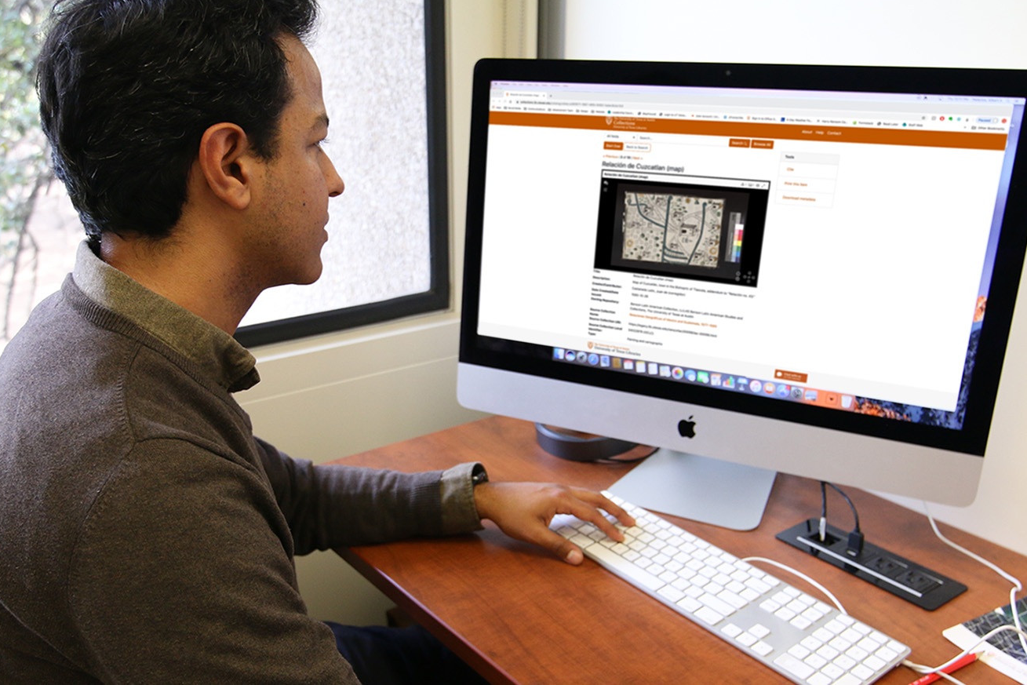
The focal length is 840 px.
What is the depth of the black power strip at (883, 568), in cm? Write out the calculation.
Edges: (788, 528), (950, 600)
Real size ≈ 20.3 cm
Size in pixels = √((950 - 788)² + (600 - 528)²) = 177 px
Depth = focal length · real size / size in pixels = 840 · 20.3 / 177 = 96.3 cm
